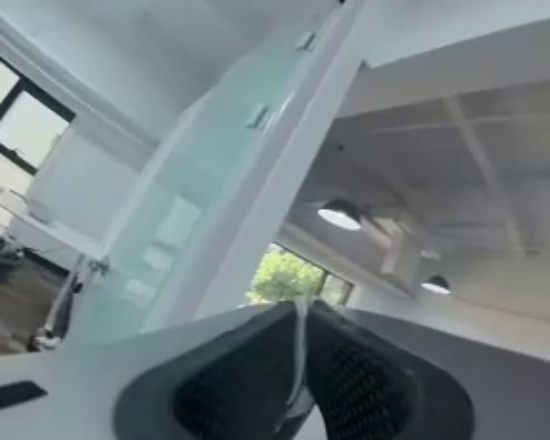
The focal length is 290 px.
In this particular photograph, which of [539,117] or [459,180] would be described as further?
[459,180]

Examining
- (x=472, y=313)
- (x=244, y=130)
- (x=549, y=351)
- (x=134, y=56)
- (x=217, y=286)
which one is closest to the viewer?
(x=217, y=286)

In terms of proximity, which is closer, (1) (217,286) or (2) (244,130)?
(1) (217,286)

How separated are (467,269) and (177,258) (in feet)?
18.084

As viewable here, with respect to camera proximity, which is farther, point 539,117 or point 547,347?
point 547,347

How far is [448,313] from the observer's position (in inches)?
188.89

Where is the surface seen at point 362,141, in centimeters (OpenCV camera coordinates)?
(111.9, -98.4, 346.5)

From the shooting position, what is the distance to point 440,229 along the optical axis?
15.229ft

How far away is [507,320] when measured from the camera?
3.933m

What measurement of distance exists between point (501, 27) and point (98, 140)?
3.700 m

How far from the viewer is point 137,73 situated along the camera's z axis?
286.2 centimetres

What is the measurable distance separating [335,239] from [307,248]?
52.4cm

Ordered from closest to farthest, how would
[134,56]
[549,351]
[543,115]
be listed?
[543,115], [134,56], [549,351]

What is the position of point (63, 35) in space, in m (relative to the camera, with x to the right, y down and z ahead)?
(-2.350, -1.832, 2.363)

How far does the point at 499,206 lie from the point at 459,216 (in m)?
0.828

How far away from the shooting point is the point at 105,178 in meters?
3.149

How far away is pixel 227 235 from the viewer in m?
0.715

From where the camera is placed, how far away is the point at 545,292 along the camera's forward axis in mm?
3492

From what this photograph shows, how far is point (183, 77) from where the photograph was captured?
3.119 m

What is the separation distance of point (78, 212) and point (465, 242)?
5.859 m

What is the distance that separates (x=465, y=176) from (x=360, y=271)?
2444 mm

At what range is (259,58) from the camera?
1164 millimetres

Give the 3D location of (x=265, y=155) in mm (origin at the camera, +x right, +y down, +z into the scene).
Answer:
(-27, -167, 737)
